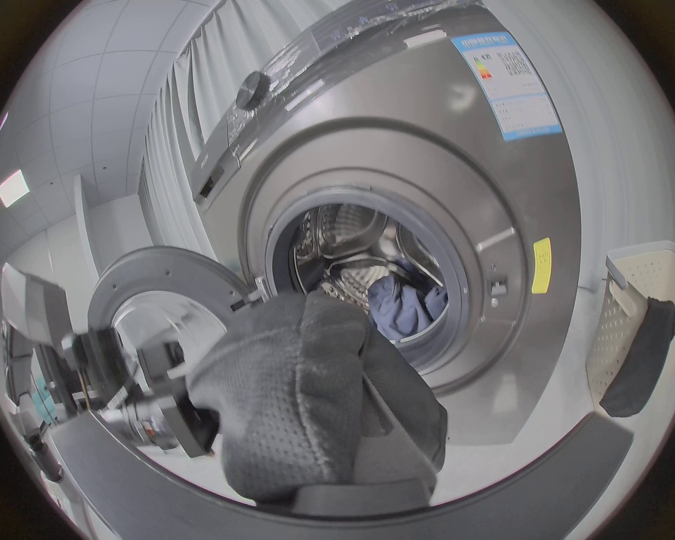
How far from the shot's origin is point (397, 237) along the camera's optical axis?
0.46 metres

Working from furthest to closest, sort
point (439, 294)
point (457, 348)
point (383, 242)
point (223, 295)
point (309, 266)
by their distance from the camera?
point (309, 266)
point (383, 242)
point (439, 294)
point (223, 295)
point (457, 348)

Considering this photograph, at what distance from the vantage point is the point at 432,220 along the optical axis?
0.16m

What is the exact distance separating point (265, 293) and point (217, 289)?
0.313 feet

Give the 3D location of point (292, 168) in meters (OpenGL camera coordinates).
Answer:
(-0.059, 0.132, -0.216)

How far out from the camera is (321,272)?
24.23 inches

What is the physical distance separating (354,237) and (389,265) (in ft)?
0.43

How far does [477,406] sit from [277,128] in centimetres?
50.7

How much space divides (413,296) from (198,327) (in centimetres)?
46.0

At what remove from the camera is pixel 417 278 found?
475mm

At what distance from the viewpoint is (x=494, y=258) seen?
146 millimetres

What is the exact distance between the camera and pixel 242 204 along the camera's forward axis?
0.28 metres

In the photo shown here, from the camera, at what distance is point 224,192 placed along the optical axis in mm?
287

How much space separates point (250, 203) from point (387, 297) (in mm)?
355

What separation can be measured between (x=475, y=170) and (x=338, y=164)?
0.456 ft

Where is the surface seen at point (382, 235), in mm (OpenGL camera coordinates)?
(121, 92, -484)

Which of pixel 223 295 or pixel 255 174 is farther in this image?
pixel 223 295

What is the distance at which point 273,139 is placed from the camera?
197 millimetres

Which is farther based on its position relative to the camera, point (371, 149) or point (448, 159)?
point (371, 149)

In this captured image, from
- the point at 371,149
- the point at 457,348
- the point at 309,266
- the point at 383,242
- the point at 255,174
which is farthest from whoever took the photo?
the point at 309,266

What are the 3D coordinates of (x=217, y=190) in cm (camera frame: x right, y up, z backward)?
(-23.2, 15.3, -29.6)

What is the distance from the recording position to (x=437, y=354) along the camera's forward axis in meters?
0.22

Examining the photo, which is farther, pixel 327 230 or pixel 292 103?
pixel 327 230
